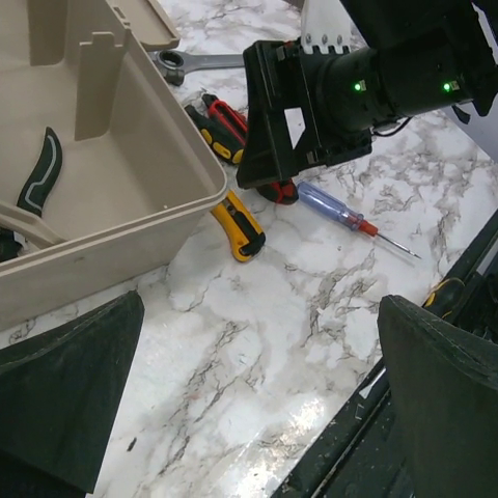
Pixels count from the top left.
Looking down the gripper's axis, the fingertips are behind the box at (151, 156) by 20 centimetres.
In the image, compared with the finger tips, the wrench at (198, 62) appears higher.
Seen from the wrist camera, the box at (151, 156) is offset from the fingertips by 10 centimetres left.
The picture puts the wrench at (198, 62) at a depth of 50 centimetres.
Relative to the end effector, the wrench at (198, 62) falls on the left.
